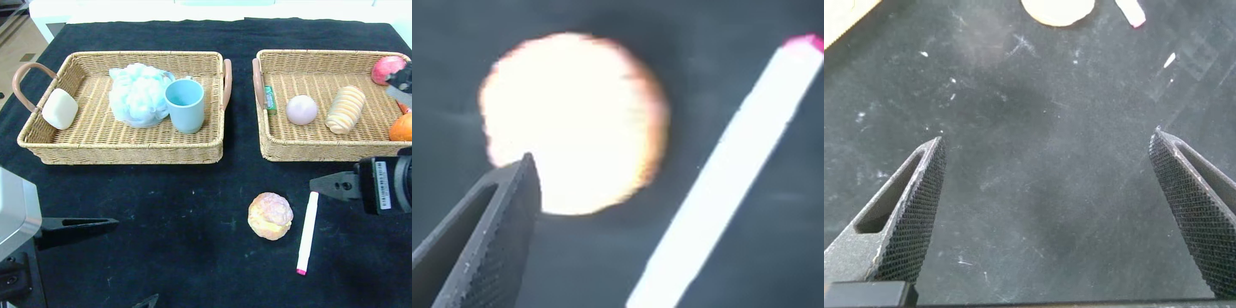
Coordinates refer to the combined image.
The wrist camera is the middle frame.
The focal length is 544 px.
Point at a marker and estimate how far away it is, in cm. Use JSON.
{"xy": [725, 177], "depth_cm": 25.3}
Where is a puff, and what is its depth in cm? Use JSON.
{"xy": [574, 118], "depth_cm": 23.4}
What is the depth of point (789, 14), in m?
0.24
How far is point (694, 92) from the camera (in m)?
0.26
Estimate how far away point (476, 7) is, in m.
0.27
